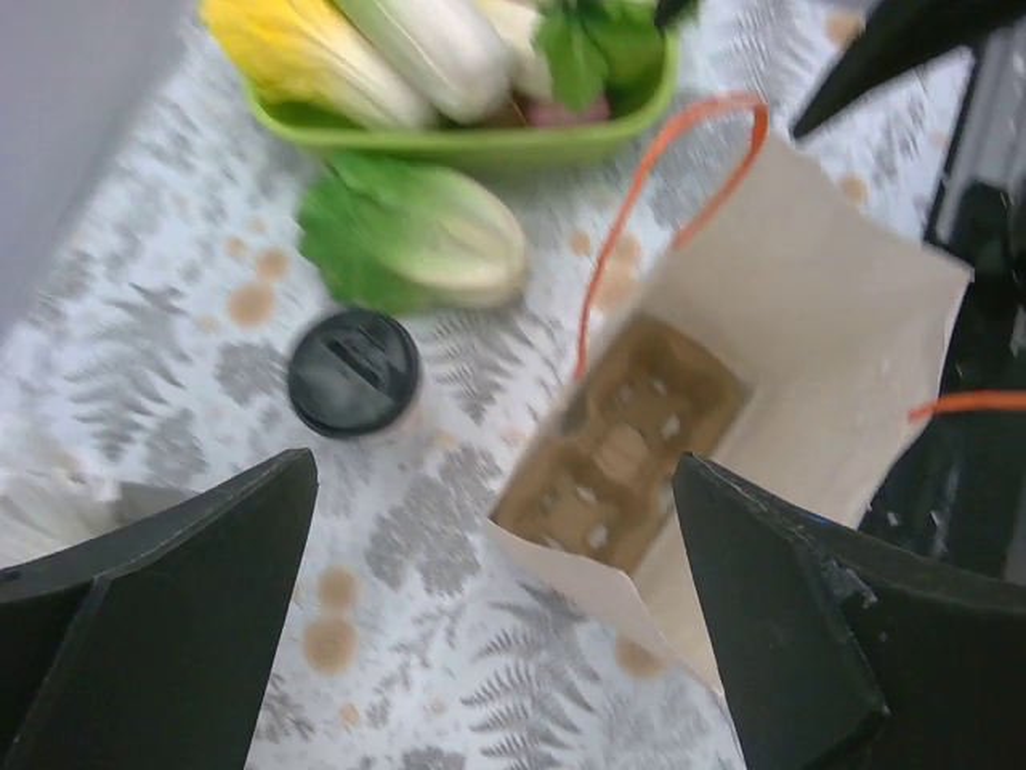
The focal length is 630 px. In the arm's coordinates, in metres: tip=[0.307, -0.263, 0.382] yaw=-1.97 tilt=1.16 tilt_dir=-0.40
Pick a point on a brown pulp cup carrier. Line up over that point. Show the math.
Brown pulp cup carrier: pixel (661, 400)
Where the gripper would land: (496, 539)
Offset right in the picture ~ 0.130 m
Offset up in the picture ~ 0.107 m
Picture right, in the arm's axes = (cos(yaw), sin(yaw)) = (cos(-1.97), sin(-1.97)) = (-0.389, -0.921)
Picture up, in the arm's axes = (-sin(yaw), cos(yaw)) = (0.921, -0.389)
Move = offset right * picture right + offset up * picture up = 0.130 * (-0.389, -0.921) + 0.107 * (0.921, -0.389) = (0.048, -0.161) m
Target = tip + move = (0.307, -0.263) + (0.048, -0.161) = (0.355, -0.424) m
Distance to move = sqrt(0.048**2 + (-0.161)**2) = 0.168 m
Lined up before the move (within 0.02 m)? 0.168 >= 0.02, so no
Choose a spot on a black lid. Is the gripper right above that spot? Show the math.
Black lid: pixel (355, 368)
Where the gripper would land: (496, 539)
Offset right in the picture ~ -0.093 m
Offset up in the picture ~ 0.102 m
Picture right, in the arm's axes = (cos(yaw), sin(yaw)) = (cos(-1.97), sin(-1.97)) = (-0.389, -0.921)
Picture up, in the arm's axes = (-sin(yaw), cos(yaw)) = (0.921, -0.389)
Move = offset right * picture right + offset up * picture up = -0.093 * (-0.389, -0.921) + 0.102 * (0.921, -0.389) = (0.130, 0.046) m
Target = tip + move = (0.307, -0.263) + (0.130, 0.046) = (0.437, -0.217) m
Distance to move = sqrt(0.130**2 + 0.046**2) = 0.138 m
Lined up (within 0.02 m)? 0.138 >= 0.02, so no
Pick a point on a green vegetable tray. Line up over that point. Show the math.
Green vegetable tray: pixel (536, 143)
Where the gripper would land: (496, 539)
Offset right in the picture ~ 0.028 m
Offset up in the picture ~ 0.297 m
Picture right, in the arm's axes = (cos(yaw), sin(yaw)) = (cos(-1.97), sin(-1.97)) = (-0.389, -0.921)
Picture up, in the arm's axes = (-sin(yaw), cos(yaw)) = (0.921, -0.389)
Move = offset right * picture right + offset up * picture up = 0.028 * (-0.389, -0.921) + 0.297 * (0.921, -0.389) = (0.263, -0.141) m
Target = tip + move = (0.307, -0.263) + (0.263, -0.141) = (0.570, -0.404) m
Distance to move = sqrt(0.263**2 + (-0.141)**2) = 0.298 m
Lined up before the move (within 0.02 m)? 0.298 >= 0.02, so no
